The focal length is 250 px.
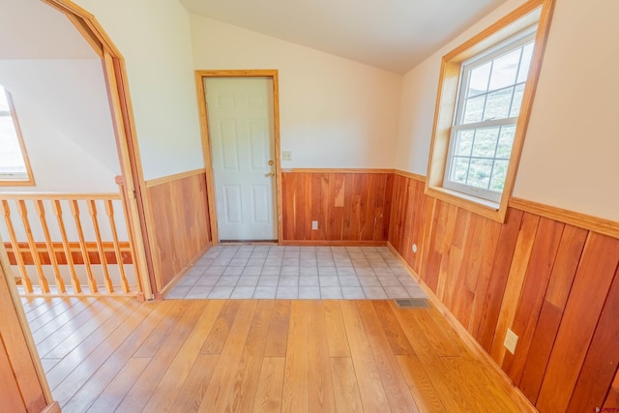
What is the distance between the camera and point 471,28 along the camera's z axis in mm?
1637

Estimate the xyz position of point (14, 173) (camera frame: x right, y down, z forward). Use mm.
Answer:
(-3298, -368, 2758)

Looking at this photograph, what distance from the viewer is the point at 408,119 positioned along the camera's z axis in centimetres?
267

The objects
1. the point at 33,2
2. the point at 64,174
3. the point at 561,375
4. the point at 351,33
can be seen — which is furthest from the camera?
the point at 64,174

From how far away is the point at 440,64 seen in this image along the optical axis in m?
2.03

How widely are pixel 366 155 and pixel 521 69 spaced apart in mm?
1723

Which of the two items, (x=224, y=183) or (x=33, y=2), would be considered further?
(x=224, y=183)

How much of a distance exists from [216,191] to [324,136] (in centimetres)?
153

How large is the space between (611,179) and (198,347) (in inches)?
85.1

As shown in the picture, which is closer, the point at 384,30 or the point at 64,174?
the point at 384,30

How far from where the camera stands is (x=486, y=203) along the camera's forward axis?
1.53 metres

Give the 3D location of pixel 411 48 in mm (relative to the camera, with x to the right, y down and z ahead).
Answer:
(896, -1384, 2162)

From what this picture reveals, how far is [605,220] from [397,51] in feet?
6.78

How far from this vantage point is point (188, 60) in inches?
104

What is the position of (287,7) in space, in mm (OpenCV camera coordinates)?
(-183, -1678, 2074)

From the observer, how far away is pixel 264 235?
131 inches

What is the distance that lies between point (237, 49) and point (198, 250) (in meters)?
2.31

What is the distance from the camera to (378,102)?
114 inches

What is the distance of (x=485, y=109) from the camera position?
66.7 inches

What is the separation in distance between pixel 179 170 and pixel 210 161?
594 mm

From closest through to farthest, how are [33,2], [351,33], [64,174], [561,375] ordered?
1. [561,375]
2. [33,2]
3. [351,33]
4. [64,174]

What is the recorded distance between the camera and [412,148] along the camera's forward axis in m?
2.58

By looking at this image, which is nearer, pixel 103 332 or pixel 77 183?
pixel 103 332
